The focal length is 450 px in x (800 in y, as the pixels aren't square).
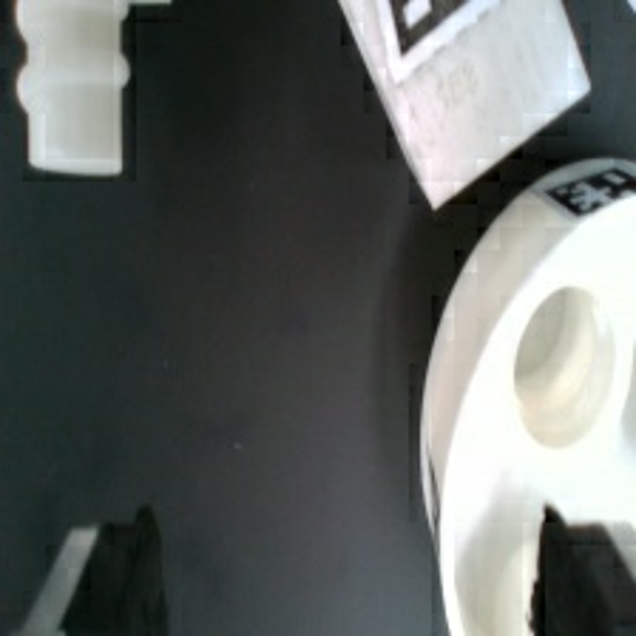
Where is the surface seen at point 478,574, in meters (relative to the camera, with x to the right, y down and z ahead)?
(0.049, 0.046, 0.141)

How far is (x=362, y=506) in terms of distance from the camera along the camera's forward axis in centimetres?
15.7

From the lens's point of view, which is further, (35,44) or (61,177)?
(61,177)

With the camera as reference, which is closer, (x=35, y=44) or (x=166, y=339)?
(x=35, y=44)

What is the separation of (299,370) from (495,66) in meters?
0.08

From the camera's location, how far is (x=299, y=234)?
14.0 cm

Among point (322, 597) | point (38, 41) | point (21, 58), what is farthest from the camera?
point (322, 597)

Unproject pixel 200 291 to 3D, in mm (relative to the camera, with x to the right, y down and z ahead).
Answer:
(-39, -4, 144)

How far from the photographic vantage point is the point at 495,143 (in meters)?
0.10

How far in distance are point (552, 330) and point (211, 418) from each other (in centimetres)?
11.1

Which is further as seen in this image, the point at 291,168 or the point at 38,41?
the point at 291,168

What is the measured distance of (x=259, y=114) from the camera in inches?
5.24

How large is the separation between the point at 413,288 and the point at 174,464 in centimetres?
8.8

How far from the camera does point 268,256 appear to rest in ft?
0.46

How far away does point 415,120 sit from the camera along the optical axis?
3.89 inches

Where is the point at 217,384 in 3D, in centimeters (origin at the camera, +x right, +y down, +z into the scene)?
(-3.5, 1.3, 15.0)

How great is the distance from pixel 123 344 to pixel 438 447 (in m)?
0.10

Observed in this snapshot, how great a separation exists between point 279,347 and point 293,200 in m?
0.03

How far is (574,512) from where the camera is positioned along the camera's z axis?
0.15 metres

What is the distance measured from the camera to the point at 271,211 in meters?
0.14

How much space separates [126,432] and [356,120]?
0.318 ft

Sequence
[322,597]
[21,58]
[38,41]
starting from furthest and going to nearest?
[322,597], [21,58], [38,41]

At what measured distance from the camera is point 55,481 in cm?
15.8
